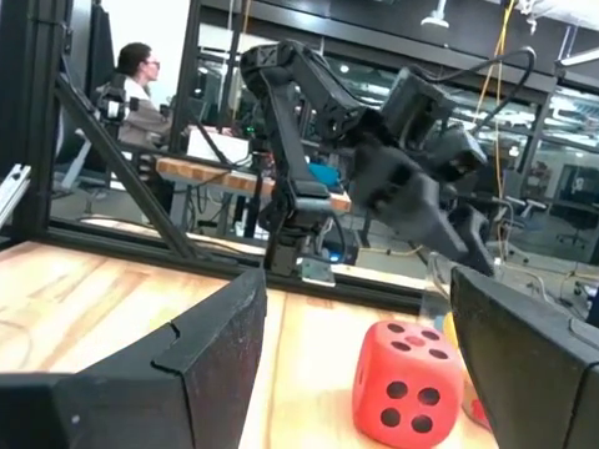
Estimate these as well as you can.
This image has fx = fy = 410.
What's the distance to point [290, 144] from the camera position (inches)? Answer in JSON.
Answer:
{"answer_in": 23.4}
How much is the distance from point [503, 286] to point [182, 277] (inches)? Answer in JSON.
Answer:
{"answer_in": 21.1}
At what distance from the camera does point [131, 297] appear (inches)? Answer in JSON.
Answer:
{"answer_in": 19.7}
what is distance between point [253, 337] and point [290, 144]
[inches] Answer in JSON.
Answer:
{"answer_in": 20.5}
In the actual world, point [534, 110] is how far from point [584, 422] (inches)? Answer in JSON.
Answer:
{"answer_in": 202.2}
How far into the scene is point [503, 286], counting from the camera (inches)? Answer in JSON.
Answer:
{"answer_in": 3.7}
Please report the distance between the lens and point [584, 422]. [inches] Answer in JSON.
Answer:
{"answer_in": 2.5}
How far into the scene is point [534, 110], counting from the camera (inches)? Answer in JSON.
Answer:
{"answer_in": 169.5}
